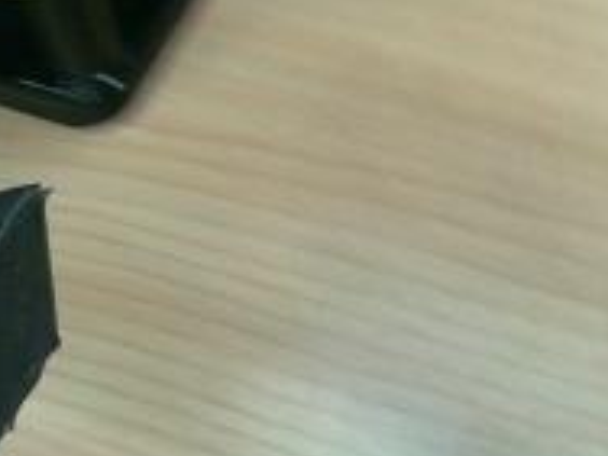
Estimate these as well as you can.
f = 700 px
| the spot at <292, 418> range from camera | 0.143 meters. |
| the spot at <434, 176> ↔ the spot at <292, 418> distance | 0.068 meters. |
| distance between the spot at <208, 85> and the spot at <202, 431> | 0.091 meters. |
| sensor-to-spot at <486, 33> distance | 0.196 meters. |
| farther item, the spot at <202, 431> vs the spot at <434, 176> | The spot at <434, 176>. |
